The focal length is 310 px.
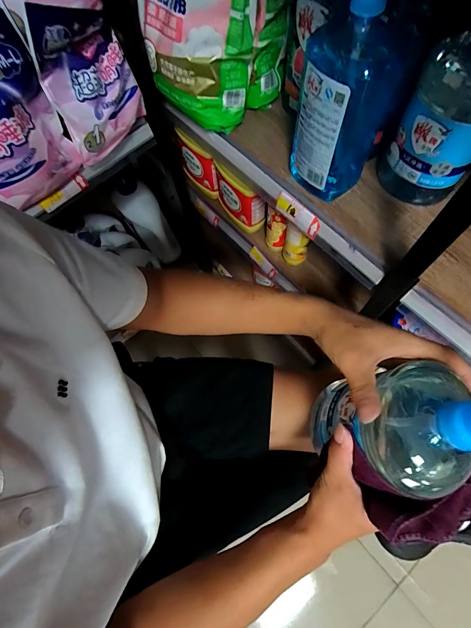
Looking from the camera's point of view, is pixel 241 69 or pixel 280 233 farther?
pixel 280 233

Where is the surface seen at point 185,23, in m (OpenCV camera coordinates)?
(-0.074, -0.425, 0.461)

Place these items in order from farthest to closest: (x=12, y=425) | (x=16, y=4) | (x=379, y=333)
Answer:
1. (x=16, y=4)
2. (x=379, y=333)
3. (x=12, y=425)

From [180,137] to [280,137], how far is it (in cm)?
28.6

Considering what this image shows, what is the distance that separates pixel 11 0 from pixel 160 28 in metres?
0.201

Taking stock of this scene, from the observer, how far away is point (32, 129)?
0.477 meters

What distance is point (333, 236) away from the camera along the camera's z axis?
0.511 meters

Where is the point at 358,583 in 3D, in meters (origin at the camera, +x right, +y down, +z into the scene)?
(0.368, 0.802, 0.938)

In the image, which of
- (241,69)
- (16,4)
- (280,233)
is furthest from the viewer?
(280,233)

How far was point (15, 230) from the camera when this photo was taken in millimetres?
214

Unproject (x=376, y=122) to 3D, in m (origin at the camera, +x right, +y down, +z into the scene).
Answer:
(0.184, -0.250, 0.410)

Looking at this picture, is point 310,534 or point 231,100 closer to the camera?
point 310,534

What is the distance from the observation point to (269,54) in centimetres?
53.9

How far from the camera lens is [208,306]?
0.380 m

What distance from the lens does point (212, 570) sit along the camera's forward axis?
1.108 feet

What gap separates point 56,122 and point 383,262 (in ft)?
1.853

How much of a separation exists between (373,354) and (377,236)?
0.266 metres

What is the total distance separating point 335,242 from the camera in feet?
1.676

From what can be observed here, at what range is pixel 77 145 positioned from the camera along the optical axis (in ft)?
1.762

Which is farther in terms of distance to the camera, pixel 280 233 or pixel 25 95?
pixel 280 233

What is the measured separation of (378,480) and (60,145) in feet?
2.174

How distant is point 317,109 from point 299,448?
47.7 centimetres

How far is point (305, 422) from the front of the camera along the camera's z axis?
45.0 cm
